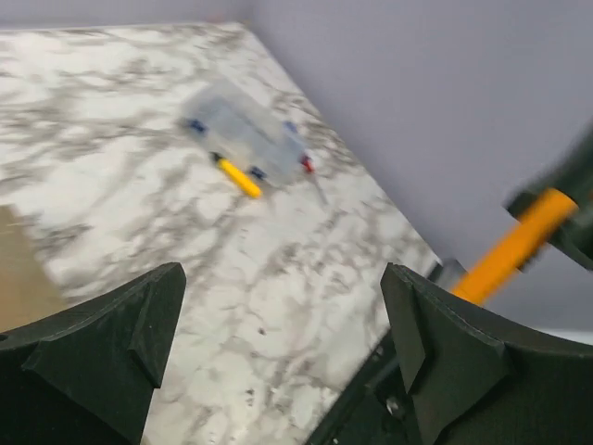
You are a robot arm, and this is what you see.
1. Depth estimate for the surface at column 212, row 317, please.
A: 19 inches
B: 9 inches
C: 4 inches
A
2. How much is the distance from the surface at column 44, row 226 to the surface at column 265, row 301?
A: 6 inches
B: 8 inches
C: 11 inches
C
3. How far into the scene is the surface at column 149, row 362, counting from the camera?
A: 3 inches
B: 4 inches
C: 2 inches
D: 1 inch
B
4. What's the depth to the surface at column 469, row 333?
A: 5 inches
B: 3 inches
C: 2 inches
B
